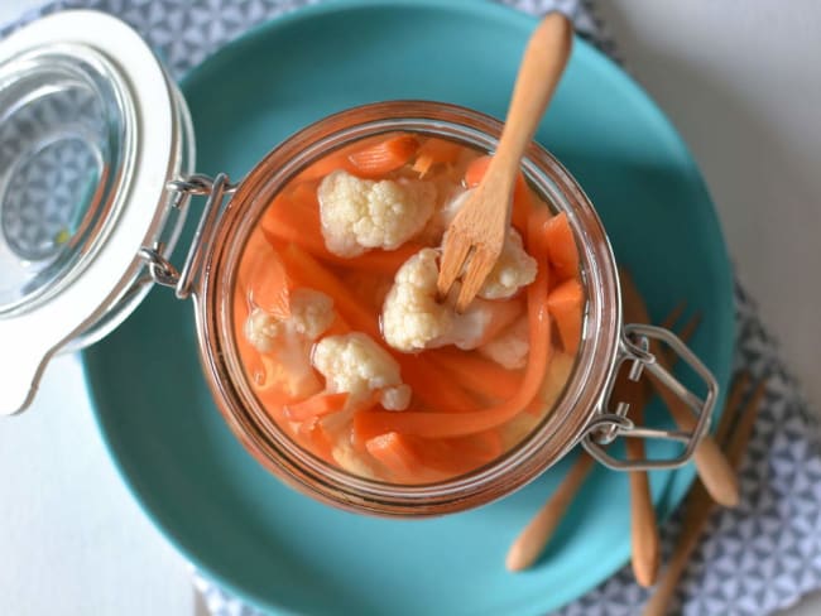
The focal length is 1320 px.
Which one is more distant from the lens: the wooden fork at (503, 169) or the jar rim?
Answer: The jar rim sits farther back.
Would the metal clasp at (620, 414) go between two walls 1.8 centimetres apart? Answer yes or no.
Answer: no
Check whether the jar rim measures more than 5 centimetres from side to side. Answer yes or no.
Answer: yes
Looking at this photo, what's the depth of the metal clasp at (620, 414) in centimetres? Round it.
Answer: Approximately 34 centimetres.
